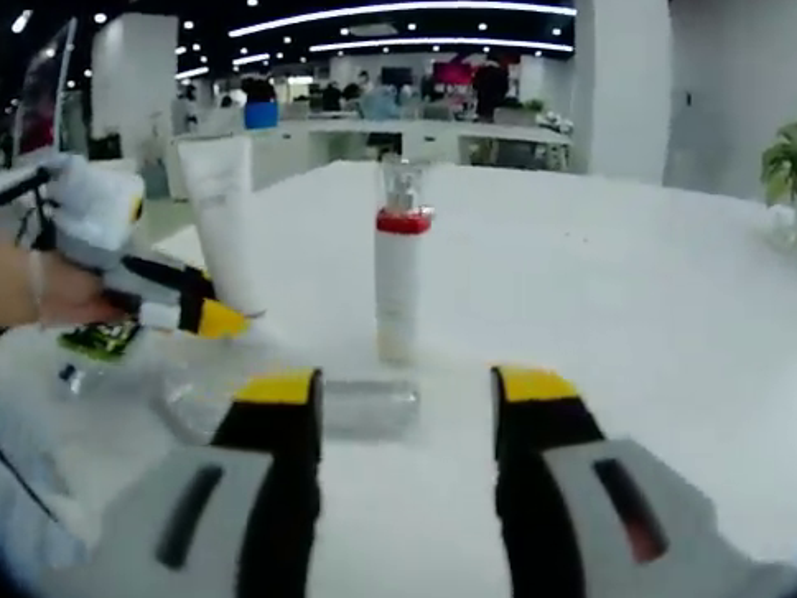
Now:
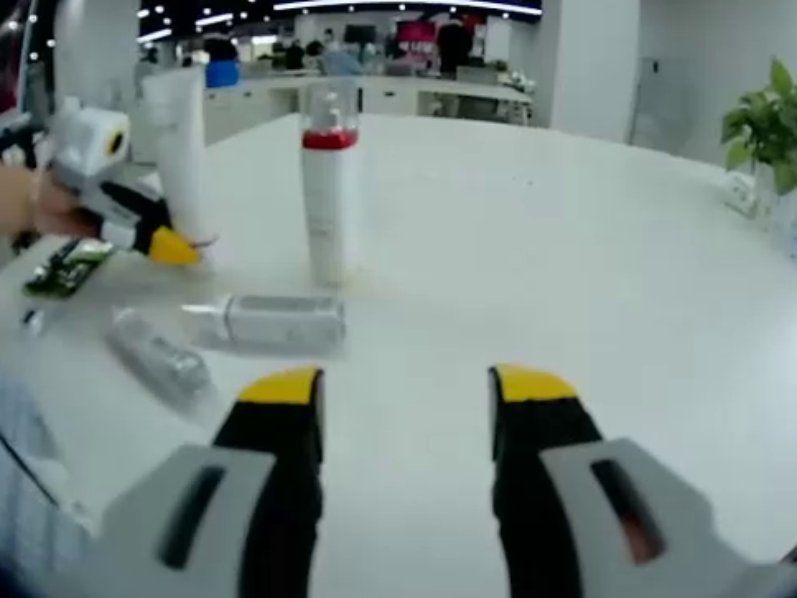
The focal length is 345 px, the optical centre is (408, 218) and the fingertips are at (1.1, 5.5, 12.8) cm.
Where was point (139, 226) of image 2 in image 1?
[181, 302]
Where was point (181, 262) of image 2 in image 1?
[229, 333]
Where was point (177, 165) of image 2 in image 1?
[225, 239]
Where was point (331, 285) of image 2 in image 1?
[398, 361]
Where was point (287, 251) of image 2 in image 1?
[346, 321]
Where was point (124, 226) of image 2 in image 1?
[165, 305]
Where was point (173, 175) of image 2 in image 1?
[221, 250]
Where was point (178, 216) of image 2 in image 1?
[227, 291]
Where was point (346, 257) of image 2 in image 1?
[417, 337]
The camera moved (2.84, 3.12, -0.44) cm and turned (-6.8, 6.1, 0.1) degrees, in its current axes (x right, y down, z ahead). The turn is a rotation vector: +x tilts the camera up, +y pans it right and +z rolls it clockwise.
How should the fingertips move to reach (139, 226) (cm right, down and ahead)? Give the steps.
Match in image 1: (181, 302)
Lens distortion: too large to triangulate
Depth by eye ≈ 23.0 cm
Right of the camera ≈ -23.0 cm
Down from the camera ≈ 0.7 cm
Offset = (right, down, depth) − fingertips = (-23.0, 0.7, 23.0) − (1.1, 5.5, 12.8) = (-24.1, -4.8, 10.2) cm
Between the fingers? no
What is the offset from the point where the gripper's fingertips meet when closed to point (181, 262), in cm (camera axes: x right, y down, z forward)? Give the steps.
Match in image 1: (229, 333)
Lens distortion: too large to triangulate
Depth by eye ≈ 25.6 cm
Right of the camera ≈ -20.0 cm
Down from the camera ≈ 3.9 cm
Offset = (right, down, depth) − fingertips = (-20.0, 3.9, 25.6) − (1.1, 5.5, 12.8) = (-21.1, -1.6, 12.8) cm
Between the fingers? no
